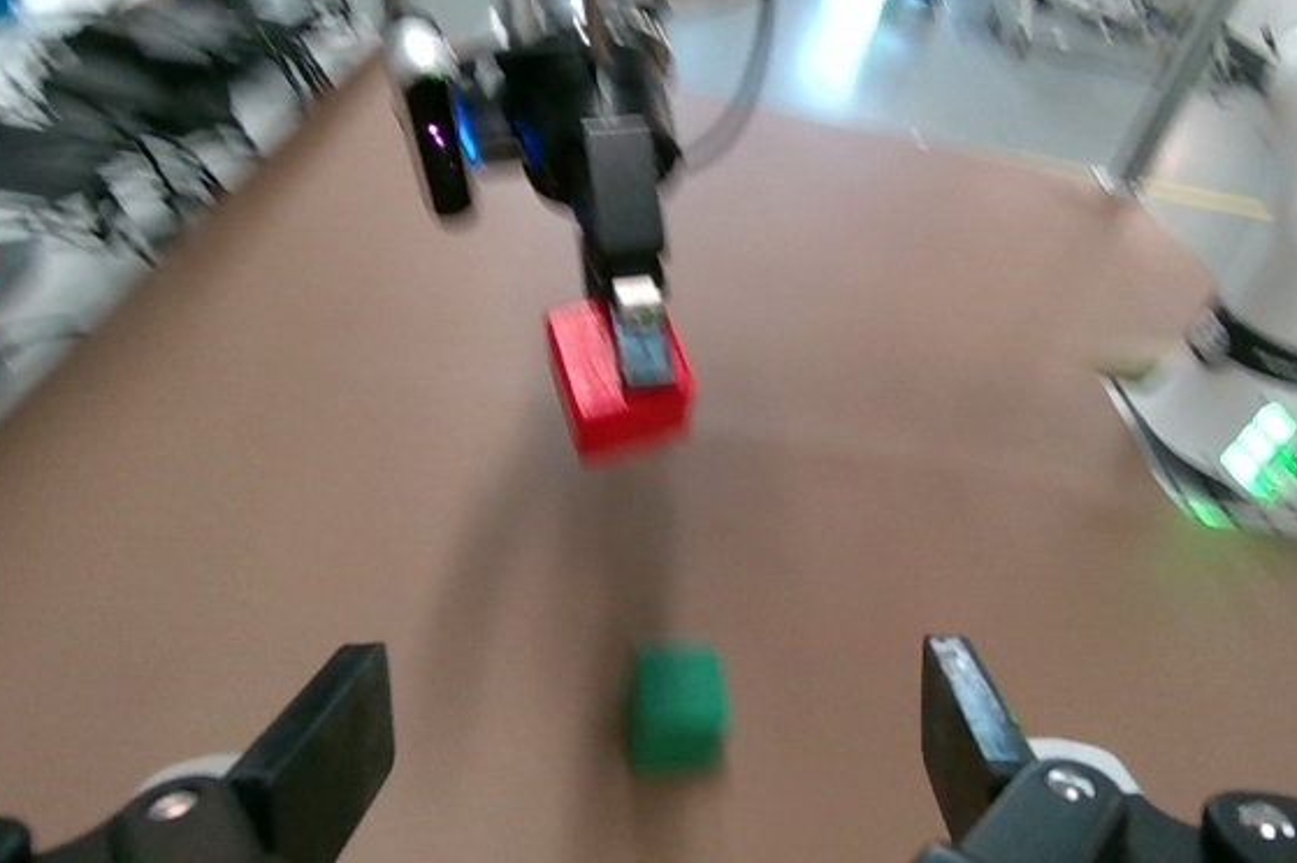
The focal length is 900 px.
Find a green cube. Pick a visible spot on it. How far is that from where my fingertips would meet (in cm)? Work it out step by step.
Where the fingertips would meet: at (660, 656), depth: about 16.4 cm
Green cube: at (676, 706), depth: about 49.2 cm
Ahead = object depth - fingertip depth = 49.2 - 16.4 = 32.8 cm
Right of the fingertips: about -1.2 cm
Down from the fingertips: about 15.2 cm
Distance = sqrt(ahead^2 + right^2 + down^2) = sqrt(32.8^2 + (-1.2)^2 + 15.2^2) = 36.2 cm
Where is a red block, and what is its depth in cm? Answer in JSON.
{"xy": [613, 421], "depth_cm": 43.3}
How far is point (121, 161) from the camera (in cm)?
89.6
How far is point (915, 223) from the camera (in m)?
1.234
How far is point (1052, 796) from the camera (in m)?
0.102
